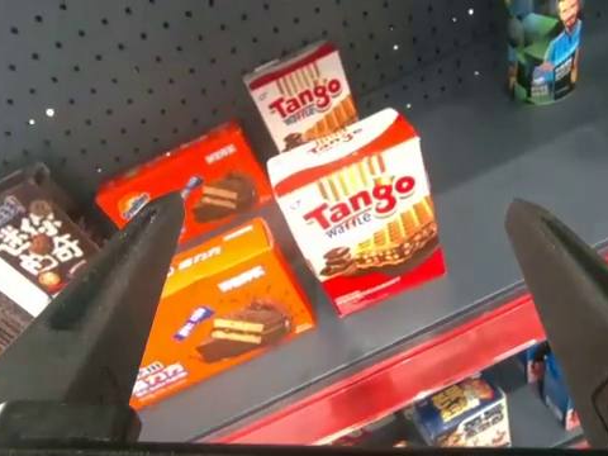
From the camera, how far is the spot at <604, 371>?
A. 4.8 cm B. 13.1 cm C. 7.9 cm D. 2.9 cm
C
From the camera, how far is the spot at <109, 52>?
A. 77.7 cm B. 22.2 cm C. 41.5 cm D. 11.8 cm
C
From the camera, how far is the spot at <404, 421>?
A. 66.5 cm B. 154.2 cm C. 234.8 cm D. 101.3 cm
A
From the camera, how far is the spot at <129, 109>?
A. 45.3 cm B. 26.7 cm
A
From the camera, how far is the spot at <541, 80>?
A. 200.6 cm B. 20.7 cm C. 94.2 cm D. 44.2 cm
D
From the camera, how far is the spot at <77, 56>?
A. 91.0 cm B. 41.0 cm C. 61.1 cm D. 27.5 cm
B
